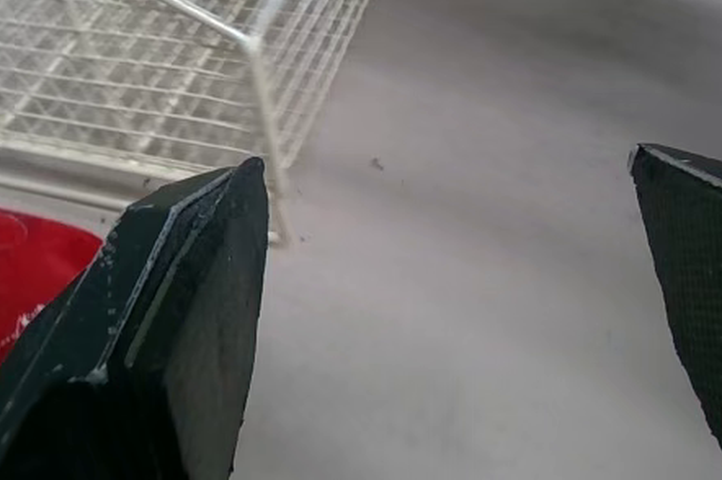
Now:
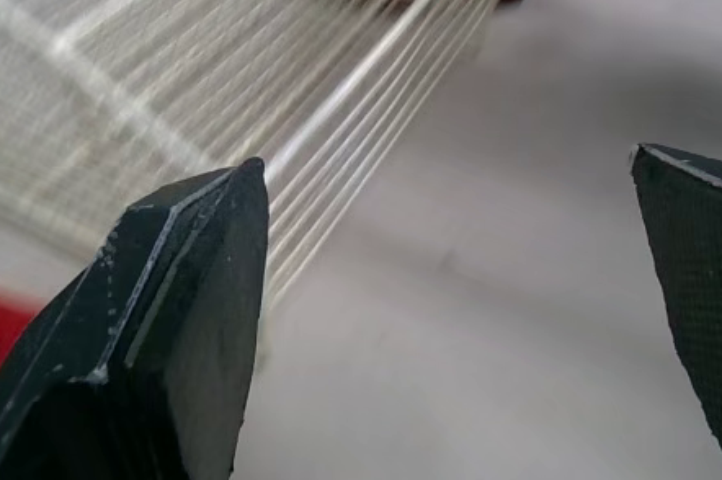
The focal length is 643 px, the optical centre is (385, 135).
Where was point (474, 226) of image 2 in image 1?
[400, 127]
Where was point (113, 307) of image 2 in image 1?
on the gripper
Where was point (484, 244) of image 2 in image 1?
[408, 144]
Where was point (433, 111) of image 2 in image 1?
[368, 19]
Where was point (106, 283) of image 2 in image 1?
on the gripper
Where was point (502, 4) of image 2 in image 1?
out of view
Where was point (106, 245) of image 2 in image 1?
on the gripper
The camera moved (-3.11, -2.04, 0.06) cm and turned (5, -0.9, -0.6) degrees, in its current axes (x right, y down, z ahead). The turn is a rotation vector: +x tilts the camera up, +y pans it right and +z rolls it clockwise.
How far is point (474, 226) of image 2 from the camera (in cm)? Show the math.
In image 1: (400, 127)
Lens distortion: small
Without the rotation = (400, 127) rotated by (-5, 0.9, 0.6) degrees = (410, 183)
Parallax in x = 410 - 474 = -64 px
Pixels from centre = 410 - 385 = 25 px
Depth = (focal length * move right - pixels from centre * move ahead) / parallax = (643 * (-3.11) - 25 * 0.06) / (-64) = (-1999.73 - 1.5) / (-64) = -2001.23 / (-64) = 31.3 cm
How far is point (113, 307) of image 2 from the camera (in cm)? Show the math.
In image 1: it moves with the camera, so can't triangulate
Estimated depth ~ 6.0 cm
